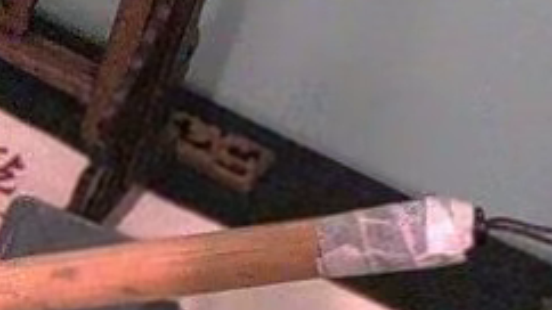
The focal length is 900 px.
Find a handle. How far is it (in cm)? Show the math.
Location: (414, 235)
Edges: (215, 233), (223, 290)
Size in the image = √((223 − 215)² + (290 − 233)²) = 58 px
Actual size ≈ 1.2 cm
Distance = focal length × actual size ÷ size in the image = 900 × 1.2 ÷ 58 = 18.6 cm
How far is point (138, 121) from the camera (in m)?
0.32
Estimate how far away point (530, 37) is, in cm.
41.1
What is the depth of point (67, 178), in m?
0.36
